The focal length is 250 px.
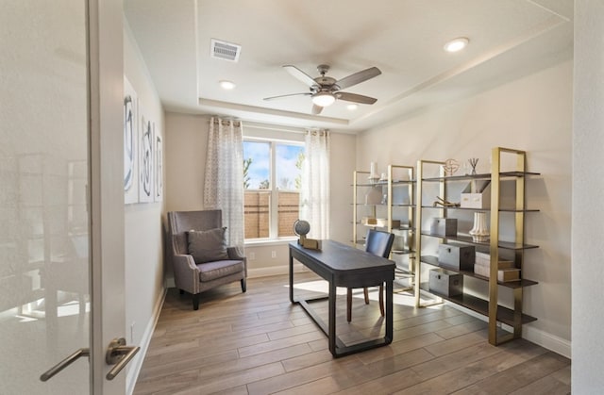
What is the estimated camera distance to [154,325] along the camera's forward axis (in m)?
2.53

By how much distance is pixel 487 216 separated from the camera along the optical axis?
8.95ft

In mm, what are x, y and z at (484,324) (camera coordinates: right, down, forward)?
(1904, 1329, 2654)

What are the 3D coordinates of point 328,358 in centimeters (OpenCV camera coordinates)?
(22, 134, 211)

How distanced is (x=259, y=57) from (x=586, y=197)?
2.44 meters

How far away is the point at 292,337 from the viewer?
2404 mm

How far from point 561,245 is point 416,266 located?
133cm

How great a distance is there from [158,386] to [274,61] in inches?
110

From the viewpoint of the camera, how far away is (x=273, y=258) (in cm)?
433

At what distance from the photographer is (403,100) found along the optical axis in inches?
127

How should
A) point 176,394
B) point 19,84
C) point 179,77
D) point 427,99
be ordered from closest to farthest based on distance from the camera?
1. point 19,84
2. point 176,394
3. point 179,77
4. point 427,99

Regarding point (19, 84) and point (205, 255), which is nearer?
point (19, 84)

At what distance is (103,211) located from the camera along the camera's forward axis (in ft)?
2.27

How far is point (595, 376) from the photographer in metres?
1.10

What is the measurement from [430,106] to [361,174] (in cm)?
170

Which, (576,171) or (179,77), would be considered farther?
(179,77)

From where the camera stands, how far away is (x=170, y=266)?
3.59m

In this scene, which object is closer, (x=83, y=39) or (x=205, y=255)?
(x=83, y=39)

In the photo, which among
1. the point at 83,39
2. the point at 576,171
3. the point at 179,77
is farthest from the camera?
the point at 179,77

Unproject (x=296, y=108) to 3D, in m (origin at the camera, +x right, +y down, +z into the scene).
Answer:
(-0.08, -1.30, 3.74)

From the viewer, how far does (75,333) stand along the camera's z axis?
57 cm

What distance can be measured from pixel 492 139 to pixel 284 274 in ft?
11.2

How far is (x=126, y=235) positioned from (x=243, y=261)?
188cm
